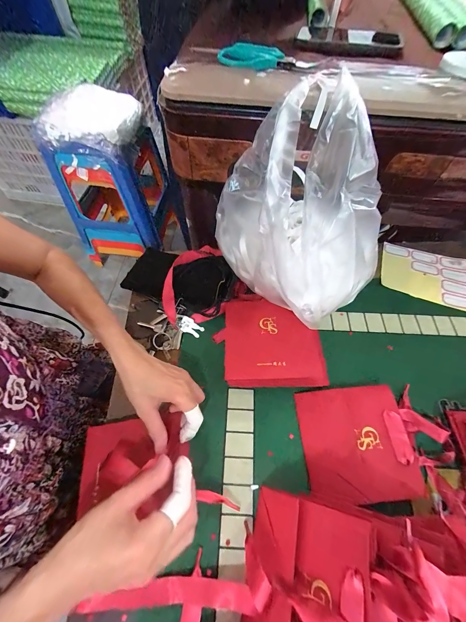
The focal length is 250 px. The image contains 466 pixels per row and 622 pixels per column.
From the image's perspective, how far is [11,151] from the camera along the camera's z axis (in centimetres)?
110.8

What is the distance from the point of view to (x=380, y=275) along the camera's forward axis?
0.501 meters

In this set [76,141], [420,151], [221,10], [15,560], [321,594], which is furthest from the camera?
[76,141]

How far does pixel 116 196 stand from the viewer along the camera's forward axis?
3.782 ft

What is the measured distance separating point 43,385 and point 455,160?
61.3 centimetres

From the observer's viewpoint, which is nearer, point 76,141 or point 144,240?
point 76,141

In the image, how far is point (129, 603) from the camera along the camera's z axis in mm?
268

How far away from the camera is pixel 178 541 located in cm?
23.0

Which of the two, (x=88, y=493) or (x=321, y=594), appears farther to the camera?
(x=88, y=493)

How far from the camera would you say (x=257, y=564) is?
0.261 metres

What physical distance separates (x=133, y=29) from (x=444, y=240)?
185.7 centimetres

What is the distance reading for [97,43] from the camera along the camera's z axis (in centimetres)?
121.3

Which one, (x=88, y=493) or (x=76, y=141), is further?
(x=76, y=141)

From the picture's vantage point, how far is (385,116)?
31.8 centimetres

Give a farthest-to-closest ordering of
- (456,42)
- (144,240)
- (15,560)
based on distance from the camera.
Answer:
1. (144,240)
2. (456,42)
3. (15,560)

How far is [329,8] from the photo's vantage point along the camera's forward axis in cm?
47.9

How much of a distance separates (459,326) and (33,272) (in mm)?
695

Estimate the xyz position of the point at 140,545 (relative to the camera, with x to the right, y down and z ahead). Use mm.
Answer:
(-78, 199, 210)

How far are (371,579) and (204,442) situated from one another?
216 mm

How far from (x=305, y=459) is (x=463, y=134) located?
47.7 cm

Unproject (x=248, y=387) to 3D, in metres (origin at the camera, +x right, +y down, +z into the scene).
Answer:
(0.025, 0.120, 0.387)

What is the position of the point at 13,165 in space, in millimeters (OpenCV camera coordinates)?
(-1029, -684, 1162)

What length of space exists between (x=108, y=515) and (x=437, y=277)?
64.2cm
